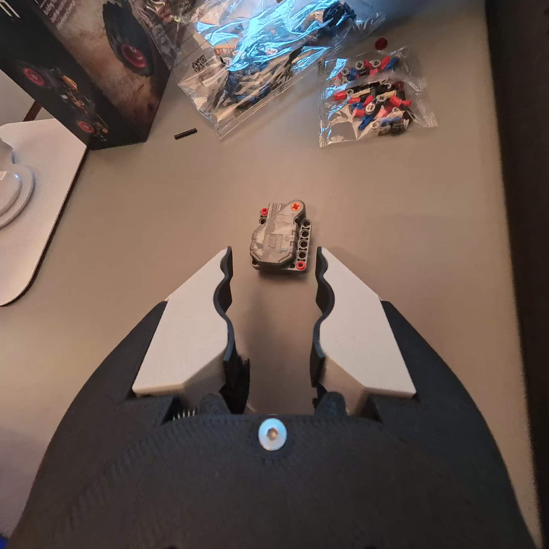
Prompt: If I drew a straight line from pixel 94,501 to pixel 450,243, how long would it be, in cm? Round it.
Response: 20 cm.

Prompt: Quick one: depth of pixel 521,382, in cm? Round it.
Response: 13 cm.

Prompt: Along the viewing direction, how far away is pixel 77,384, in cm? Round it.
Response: 18 cm.

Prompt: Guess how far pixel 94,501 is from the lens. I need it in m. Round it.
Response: 0.04 m.

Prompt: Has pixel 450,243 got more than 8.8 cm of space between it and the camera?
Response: Yes.

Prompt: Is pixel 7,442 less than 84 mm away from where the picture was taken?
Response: No.

